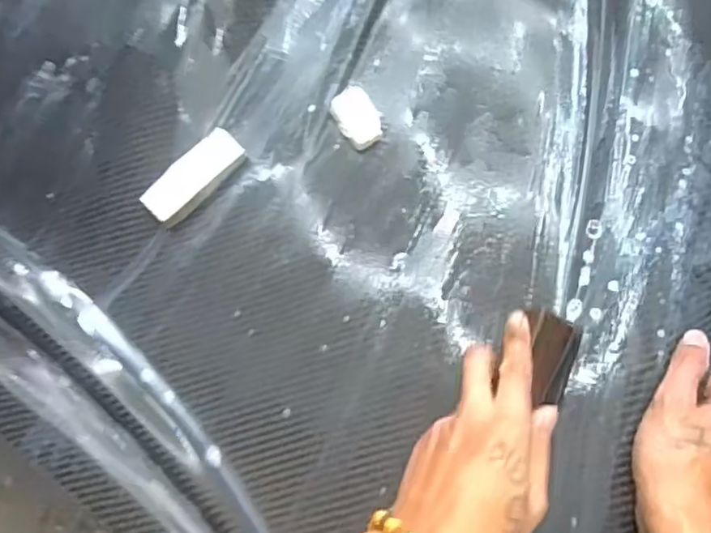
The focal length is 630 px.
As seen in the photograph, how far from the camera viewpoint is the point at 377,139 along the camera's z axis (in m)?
0.512

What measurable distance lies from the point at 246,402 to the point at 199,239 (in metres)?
0.139

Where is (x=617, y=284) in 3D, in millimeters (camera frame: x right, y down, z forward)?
(188, 13, 453)

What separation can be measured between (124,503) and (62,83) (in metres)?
0.359

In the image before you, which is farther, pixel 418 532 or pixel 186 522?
pixel 186 522

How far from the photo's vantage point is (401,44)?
542mm

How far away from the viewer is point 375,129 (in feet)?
1.683

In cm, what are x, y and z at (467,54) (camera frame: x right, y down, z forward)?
(9.5, -18.1, 53.9)

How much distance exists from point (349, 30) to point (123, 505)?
0.421 metres

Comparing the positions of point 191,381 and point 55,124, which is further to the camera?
point 55,124

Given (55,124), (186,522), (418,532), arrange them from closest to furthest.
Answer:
(418,532) < (186,522) < (55,124)

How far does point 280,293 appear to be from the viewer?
1.612ft

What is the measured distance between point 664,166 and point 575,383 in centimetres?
18.2

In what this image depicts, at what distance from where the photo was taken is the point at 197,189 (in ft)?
1.691

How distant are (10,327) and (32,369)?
46 millimetres

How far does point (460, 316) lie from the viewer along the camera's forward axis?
460mm

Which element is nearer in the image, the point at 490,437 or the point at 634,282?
the point at 490,437

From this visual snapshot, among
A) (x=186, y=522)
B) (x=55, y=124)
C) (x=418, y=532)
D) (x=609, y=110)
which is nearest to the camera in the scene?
(x=418, y=532)

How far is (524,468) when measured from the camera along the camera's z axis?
351 millimetres

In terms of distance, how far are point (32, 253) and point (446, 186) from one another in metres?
0.348

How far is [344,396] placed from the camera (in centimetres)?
45.7

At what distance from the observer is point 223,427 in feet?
1.534

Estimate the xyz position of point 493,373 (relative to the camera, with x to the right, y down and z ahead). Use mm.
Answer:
(85, 66, 390)
